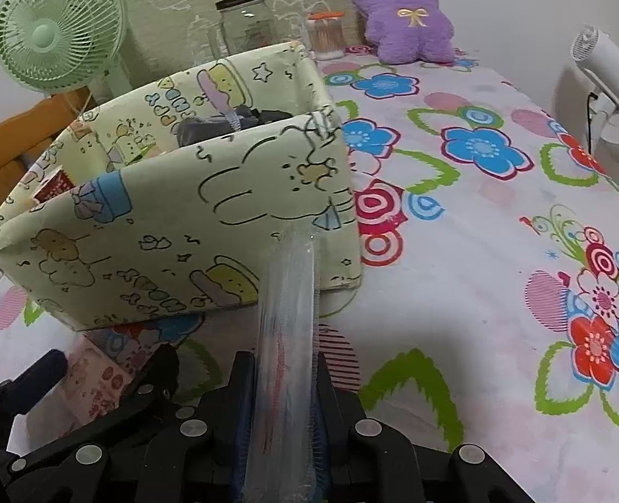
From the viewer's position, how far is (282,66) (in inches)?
8.08

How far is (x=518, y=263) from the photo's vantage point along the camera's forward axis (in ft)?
0.55

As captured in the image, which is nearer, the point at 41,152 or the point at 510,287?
the point at 510,287

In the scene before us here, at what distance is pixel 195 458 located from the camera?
2.55 inches

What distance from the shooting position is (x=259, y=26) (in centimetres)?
39.2

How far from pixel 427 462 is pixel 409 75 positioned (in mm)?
434

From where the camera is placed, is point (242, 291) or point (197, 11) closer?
point (242, 291)

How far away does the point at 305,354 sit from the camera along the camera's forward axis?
0.10 metres

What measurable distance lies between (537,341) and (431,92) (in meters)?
0.30

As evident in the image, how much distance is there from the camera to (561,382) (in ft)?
0.39

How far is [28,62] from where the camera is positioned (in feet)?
0.96

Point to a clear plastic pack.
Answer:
(287, 342)

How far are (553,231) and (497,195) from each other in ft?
0.15

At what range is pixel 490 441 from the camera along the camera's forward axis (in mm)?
110

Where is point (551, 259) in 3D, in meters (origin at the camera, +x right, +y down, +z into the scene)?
(0.144, 0.002, 0.164)

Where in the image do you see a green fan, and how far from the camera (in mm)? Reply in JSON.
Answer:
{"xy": [61, 34], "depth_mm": 281}

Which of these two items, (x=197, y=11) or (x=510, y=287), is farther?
(x=197, y=11)

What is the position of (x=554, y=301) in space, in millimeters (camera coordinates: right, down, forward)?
(133, 23, 146)

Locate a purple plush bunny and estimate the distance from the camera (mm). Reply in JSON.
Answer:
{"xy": [408, 6], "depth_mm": 375}

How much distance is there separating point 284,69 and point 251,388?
19.9 cm
